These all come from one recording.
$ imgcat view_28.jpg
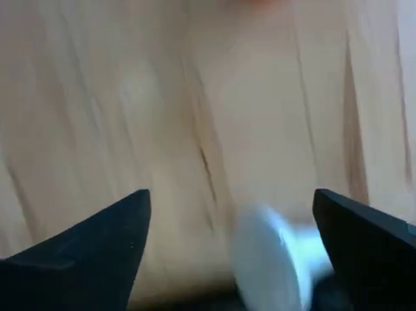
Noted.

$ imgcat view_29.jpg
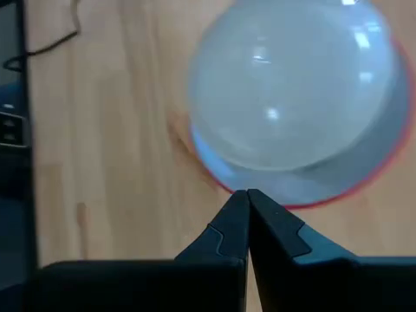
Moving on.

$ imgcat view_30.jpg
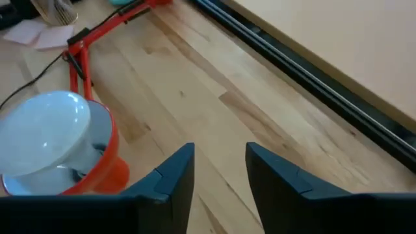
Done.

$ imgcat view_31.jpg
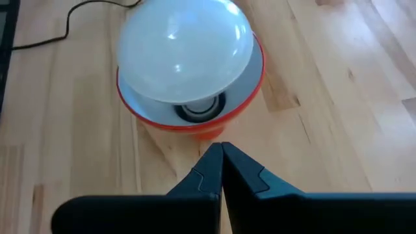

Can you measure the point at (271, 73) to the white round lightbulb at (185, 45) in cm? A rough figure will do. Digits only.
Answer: 22
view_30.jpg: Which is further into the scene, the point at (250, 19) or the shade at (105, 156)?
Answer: point at (250, 19)
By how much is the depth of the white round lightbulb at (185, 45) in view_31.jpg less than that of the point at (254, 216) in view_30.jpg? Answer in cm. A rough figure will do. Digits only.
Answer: 17
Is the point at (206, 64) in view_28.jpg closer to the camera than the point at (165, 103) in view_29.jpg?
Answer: yes
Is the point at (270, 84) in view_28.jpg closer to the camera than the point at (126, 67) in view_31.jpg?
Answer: no
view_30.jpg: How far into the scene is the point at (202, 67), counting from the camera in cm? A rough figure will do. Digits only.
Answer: 46
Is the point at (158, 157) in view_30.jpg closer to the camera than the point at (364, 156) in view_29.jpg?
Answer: no
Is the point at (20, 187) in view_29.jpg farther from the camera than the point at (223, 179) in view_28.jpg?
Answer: yes
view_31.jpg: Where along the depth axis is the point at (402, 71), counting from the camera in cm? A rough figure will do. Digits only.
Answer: 31
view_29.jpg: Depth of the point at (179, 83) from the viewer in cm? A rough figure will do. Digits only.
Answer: 33
